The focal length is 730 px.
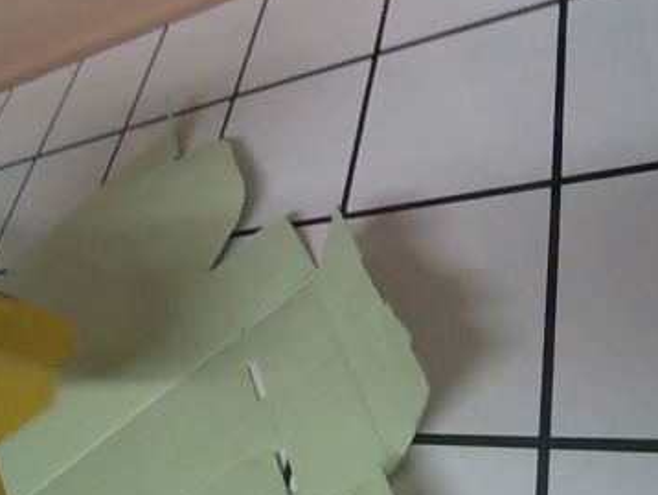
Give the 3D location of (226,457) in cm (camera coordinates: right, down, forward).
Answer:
(-4.2, 8.6, 30.3)

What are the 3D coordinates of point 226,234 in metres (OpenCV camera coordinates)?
(-0.052, -0.007, 0.374)

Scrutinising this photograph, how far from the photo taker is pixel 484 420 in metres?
0.248

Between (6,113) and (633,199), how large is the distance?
0.545 metres

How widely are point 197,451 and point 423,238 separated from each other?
0.132 metres

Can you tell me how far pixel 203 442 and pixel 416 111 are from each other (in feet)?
0.582

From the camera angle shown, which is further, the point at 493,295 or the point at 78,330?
the point at 78,330

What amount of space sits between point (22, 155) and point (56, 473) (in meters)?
0.293

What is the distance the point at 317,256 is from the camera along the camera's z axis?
331 mm

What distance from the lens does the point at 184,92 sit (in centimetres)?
47.1

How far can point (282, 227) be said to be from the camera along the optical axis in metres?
0.353

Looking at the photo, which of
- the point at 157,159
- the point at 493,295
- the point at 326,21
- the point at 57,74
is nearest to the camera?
the point at 493,295

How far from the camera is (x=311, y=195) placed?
0.353 m

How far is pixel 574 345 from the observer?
24.3cm

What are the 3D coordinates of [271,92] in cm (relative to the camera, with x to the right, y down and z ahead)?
(-3.3, -8.9, 41.6)

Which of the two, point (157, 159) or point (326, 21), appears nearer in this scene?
point (326, 21)

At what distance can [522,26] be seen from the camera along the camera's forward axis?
0.329m

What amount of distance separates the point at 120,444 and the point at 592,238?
230 mm

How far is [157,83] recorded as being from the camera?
0.497m

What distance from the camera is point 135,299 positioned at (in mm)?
392

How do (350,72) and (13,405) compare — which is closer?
(13,405)

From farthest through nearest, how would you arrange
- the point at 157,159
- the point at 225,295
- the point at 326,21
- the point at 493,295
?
the point at 157,159 → the point at 326,21 → the point at 225,295 → the point at 493,295

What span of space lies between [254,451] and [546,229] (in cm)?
14.5
